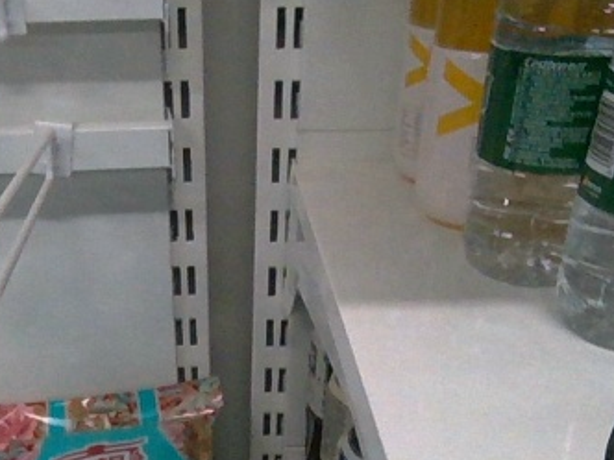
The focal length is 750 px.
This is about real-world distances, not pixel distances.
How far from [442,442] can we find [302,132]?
319mm

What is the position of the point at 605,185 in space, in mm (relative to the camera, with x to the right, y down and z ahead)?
(120, -17, 319)

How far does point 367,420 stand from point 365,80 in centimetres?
30.4

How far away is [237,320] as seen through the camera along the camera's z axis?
2.065 ft

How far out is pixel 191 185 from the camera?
0.57m

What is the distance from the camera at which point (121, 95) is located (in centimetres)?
51.3

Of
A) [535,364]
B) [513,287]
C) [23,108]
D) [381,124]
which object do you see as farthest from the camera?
[381,124]

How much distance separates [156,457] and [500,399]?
1.035 feet

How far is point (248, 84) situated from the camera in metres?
0.55

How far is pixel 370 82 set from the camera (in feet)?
1.78

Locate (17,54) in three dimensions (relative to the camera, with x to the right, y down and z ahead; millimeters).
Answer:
(-190, -115, 485)

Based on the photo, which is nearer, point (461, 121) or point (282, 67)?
point (461, 121)

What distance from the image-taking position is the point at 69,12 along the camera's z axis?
45.9 cm

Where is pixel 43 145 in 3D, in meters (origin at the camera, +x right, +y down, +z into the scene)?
(-0.166, -0.054, 0.463)

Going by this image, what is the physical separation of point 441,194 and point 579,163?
103 mm

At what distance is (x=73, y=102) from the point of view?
1.660 ft

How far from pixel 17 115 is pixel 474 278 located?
31.7 cm

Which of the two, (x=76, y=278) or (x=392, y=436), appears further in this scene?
(x=76, y=278)

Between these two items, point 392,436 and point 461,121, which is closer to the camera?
point 392,436

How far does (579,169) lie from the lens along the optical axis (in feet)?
1.18

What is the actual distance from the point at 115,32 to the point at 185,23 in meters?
0.05

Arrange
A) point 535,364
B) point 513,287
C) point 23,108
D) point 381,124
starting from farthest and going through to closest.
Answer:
1. point 381,124
2. point 23,108
3. point 513,287
4. point 535,364

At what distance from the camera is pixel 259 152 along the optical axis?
0.56 metres
